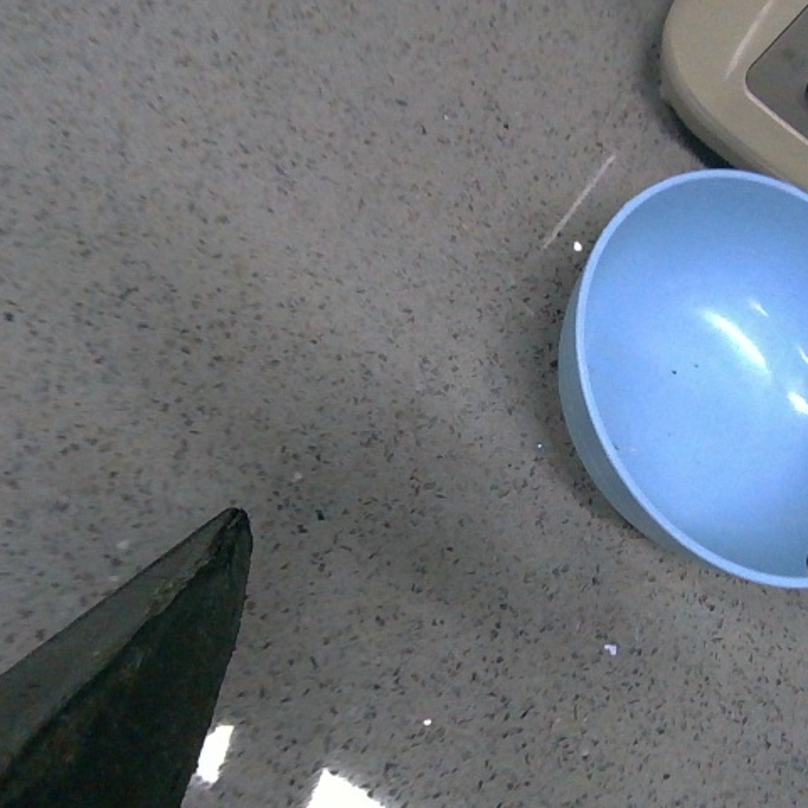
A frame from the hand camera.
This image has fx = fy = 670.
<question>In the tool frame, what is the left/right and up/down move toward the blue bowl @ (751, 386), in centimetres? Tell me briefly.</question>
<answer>You'd move 10.7 cm to the right and 5.4 cm down.</answer>
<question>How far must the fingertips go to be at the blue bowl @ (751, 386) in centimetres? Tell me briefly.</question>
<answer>Distance from the fingertips to the blue bowl: 19.8 cm.</answer>
